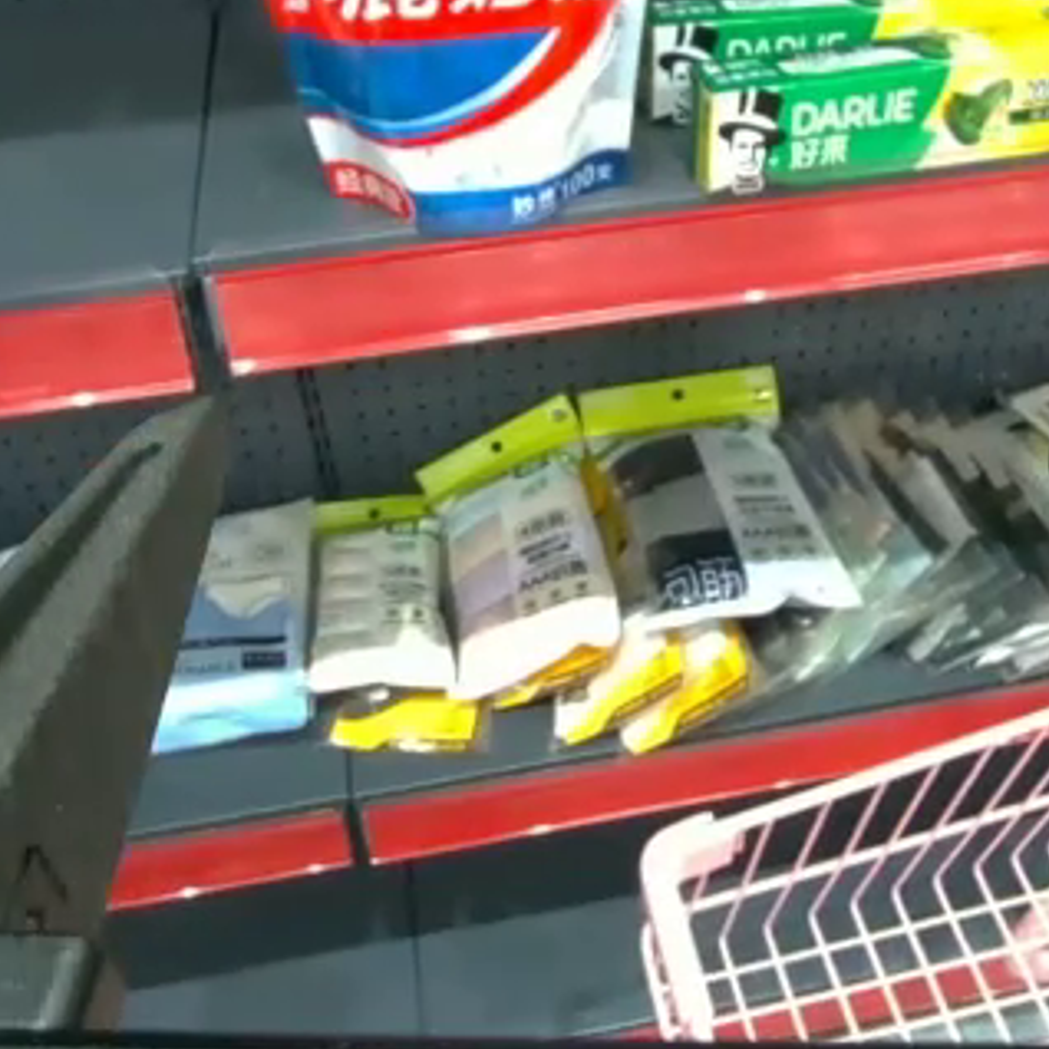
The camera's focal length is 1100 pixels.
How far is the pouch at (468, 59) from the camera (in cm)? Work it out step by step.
True size ≈ 12.9 cm
Edge pixels: (288, 59), (638, 59)
Size in pixels = 638 - 288 = 350 px
Depth = focal length · true size / size in pixels = 1100 · 12.9 / 350 = 40.5 cm
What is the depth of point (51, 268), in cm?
42.5
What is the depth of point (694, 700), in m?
0.737
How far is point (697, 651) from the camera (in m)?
0.742
